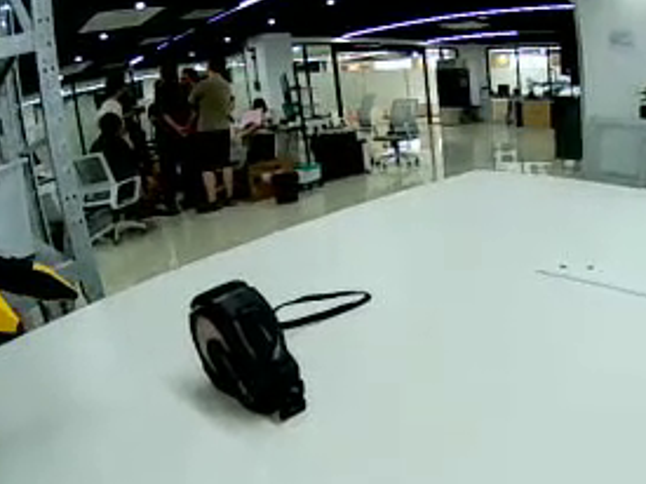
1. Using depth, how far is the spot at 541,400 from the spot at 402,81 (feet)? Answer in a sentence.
It comes to 18.7 ft.
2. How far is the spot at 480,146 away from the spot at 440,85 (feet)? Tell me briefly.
About 3.1 ft apart.
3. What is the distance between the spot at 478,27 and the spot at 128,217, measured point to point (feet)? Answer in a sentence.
That's roughly 14.6 ft.
